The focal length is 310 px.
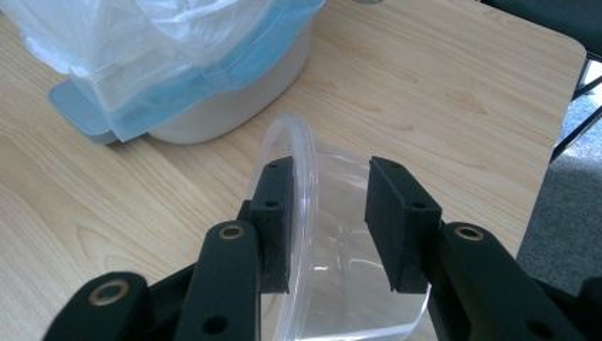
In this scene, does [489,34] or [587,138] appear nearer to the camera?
[489,34]

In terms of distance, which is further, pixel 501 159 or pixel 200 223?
pixel 501 159

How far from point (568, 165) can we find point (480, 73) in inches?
39.52

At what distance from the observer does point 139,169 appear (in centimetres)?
22.8

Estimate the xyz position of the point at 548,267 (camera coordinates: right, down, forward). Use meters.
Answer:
(0.672, 0.265, 0.828)

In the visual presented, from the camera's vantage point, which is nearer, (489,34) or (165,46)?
(165,46)

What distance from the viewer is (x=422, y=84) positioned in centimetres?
29.5

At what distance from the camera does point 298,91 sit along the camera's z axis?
0.920 ft

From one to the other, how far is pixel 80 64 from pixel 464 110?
286mm

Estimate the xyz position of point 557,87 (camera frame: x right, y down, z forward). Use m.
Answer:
(0.256, -0.083, 0.306)

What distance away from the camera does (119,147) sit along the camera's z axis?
237mm

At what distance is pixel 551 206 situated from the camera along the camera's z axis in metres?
0.929

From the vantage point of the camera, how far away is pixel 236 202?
21.8cm

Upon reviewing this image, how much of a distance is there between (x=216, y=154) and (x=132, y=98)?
0.097m

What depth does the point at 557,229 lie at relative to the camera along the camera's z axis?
2.920ft

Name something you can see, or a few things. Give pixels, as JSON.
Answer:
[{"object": "clear plastic cup", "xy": [334, 283]}]

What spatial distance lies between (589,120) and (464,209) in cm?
84.3

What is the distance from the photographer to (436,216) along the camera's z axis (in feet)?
0.243
